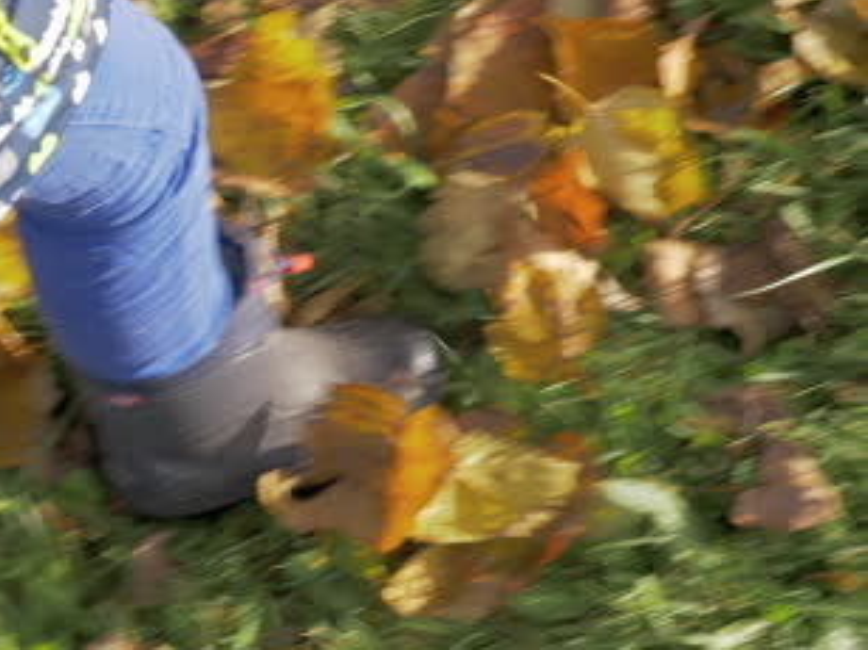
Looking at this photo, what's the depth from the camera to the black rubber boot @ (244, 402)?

1058 millimetres

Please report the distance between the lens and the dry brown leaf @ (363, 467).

1017 millimetres

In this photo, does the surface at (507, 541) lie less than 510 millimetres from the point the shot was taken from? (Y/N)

N

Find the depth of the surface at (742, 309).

1079 millimetres

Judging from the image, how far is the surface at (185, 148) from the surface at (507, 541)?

226 millimetres

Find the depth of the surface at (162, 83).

949 millimetres

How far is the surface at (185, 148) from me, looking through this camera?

966 millimetres

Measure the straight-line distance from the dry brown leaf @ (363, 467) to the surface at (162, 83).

200 millimetres

